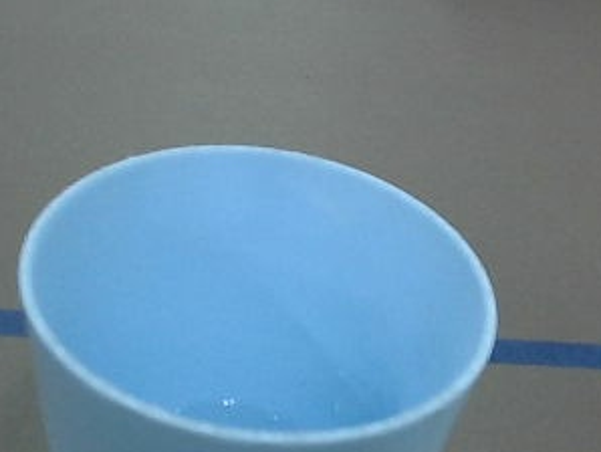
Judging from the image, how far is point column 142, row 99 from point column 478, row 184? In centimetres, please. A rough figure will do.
Roughly 15 cm
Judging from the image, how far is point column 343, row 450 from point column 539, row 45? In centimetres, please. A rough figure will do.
Roughly 41 cm
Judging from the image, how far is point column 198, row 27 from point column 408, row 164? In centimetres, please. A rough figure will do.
Roughly 15 cm
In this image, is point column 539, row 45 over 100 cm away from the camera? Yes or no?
No
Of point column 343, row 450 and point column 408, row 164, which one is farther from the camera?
Point column 408, row 164
